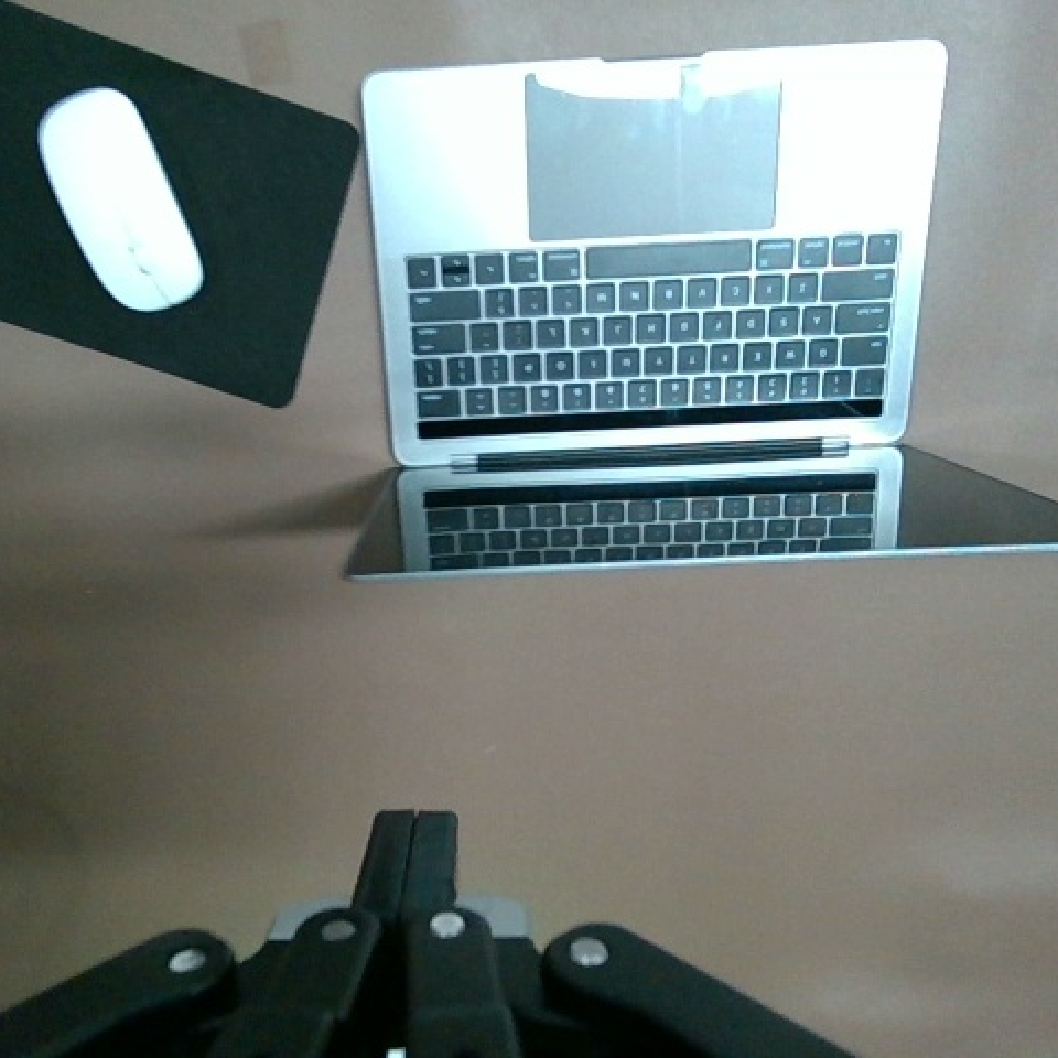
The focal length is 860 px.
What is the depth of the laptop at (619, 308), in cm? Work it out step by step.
True size ≈ 30.2 cm
Edge pixels: (383, 318), (920, 297)
Apparent size = √((920 - 383)² + (318 - 297)²) = 537 px
Depth = focal length · true size / apparent size = 860 · 30.2 / 537 = 48.4 cm
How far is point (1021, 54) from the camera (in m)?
0.440
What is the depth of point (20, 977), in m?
0.647
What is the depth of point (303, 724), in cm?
57.2
